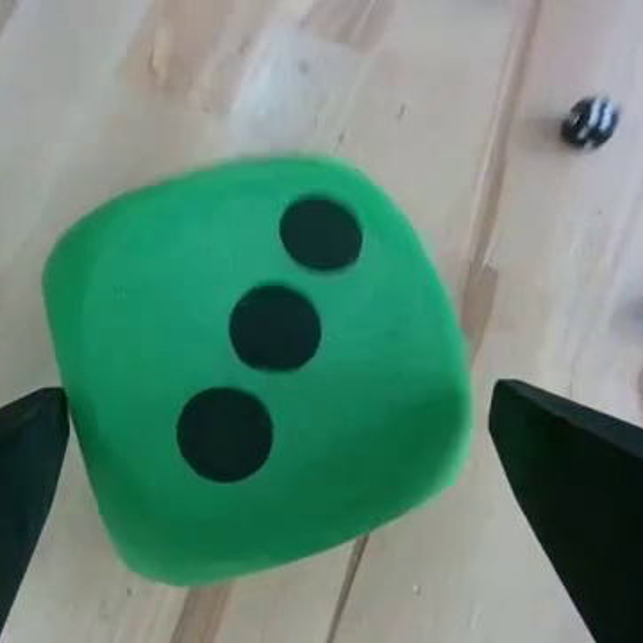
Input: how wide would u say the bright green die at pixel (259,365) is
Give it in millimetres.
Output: Approximately 75 mm.
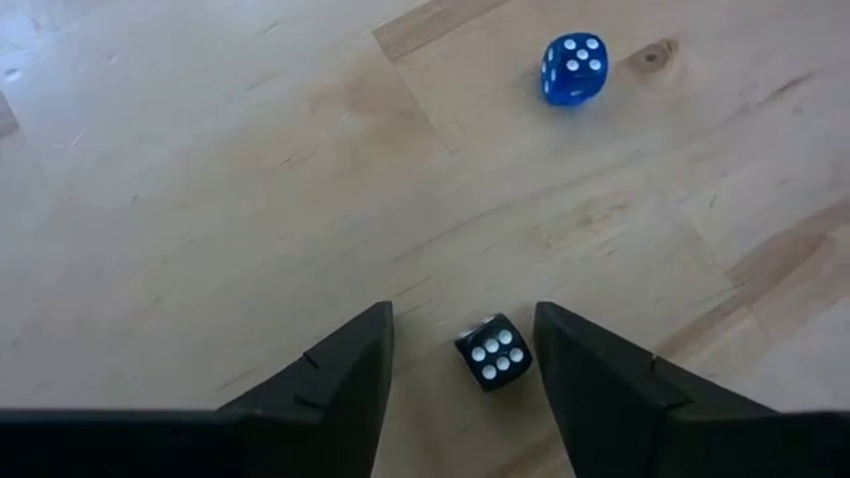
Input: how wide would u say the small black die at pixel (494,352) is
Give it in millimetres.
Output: Approximately 14 mm.
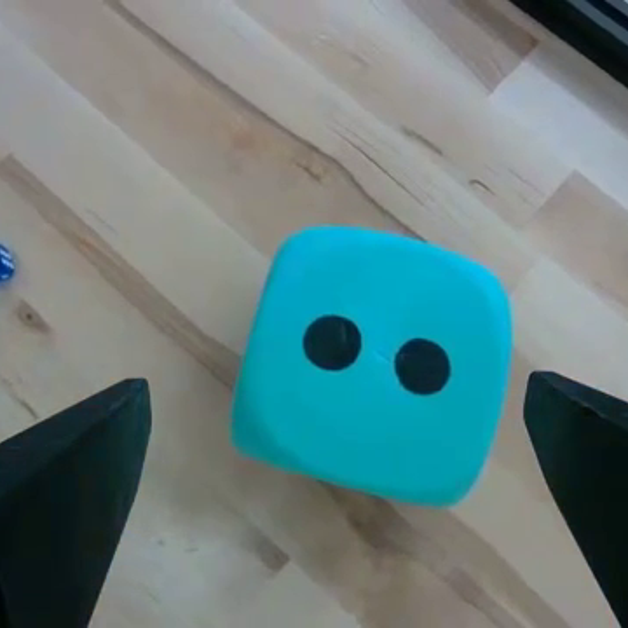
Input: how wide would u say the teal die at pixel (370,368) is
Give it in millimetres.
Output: Approximately 80 mm.
